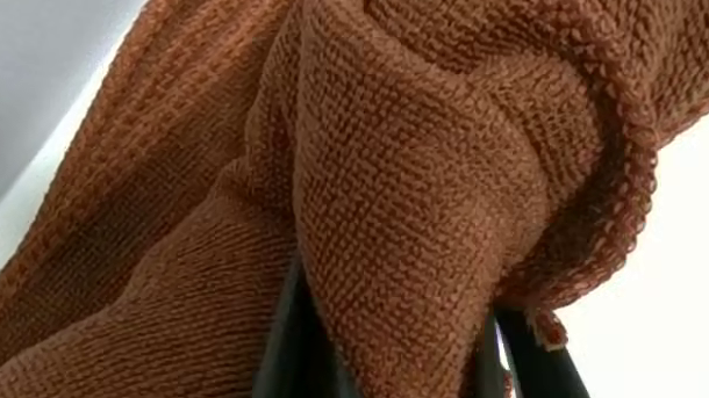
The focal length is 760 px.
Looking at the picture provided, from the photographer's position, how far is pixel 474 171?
0.10 m

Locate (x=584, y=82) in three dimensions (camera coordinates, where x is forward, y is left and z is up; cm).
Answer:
(10.6, -3.1, 1.6)

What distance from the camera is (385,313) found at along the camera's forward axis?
100 millimetres

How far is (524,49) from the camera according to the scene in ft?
0.35

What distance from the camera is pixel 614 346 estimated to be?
145 millimetres

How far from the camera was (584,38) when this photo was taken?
0.10 m

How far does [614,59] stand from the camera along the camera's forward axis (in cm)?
10.4

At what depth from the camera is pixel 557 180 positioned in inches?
4.27

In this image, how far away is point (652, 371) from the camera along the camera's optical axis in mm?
143

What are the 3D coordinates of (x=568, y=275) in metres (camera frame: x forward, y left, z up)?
(0.114, -0.032, -0.012)

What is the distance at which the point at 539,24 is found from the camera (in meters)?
0.10

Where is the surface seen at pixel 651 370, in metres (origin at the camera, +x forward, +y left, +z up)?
(0.143, -0.056, -0.033)
